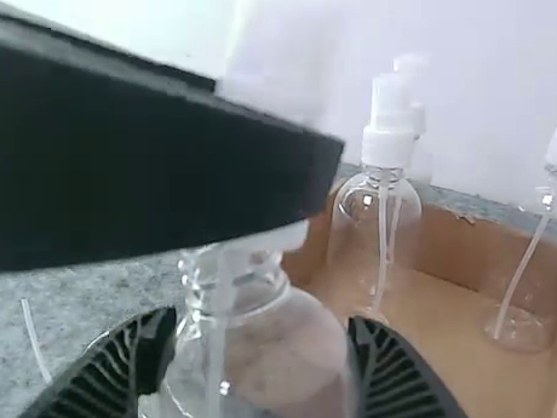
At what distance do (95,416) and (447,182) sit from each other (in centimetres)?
41.0

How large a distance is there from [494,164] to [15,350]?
0.358 metres

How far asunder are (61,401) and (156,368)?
25 millimetres

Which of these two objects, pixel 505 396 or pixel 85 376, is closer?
pixel 85 376

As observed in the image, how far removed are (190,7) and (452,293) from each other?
0.342 metres

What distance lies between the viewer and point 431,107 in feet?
1.427

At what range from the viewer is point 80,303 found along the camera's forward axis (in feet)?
1.037

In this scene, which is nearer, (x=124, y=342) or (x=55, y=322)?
(x=124, y=342)

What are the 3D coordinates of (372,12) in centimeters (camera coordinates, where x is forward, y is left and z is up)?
(42.2, -7.1, 14.9)

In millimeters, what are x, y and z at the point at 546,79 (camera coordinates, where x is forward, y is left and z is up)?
(389, -182, 88)

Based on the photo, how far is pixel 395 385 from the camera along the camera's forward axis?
0.097 meters

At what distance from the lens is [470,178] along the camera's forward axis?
44.7 centimetres

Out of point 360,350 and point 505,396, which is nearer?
point 360,350

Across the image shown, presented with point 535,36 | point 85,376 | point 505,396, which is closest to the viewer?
point 85,376

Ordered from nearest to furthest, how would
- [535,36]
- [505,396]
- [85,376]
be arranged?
[85,376], [505,396], [535,36]

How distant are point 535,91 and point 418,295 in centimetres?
17.7

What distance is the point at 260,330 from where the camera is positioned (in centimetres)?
11.2

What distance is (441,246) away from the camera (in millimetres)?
334

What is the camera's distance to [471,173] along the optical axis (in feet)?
1.460

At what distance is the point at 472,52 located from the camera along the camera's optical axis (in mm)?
402

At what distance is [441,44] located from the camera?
0.409m

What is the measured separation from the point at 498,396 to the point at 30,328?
242 millimetres

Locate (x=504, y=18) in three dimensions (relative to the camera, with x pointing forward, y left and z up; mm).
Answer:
(383, -152, 128)
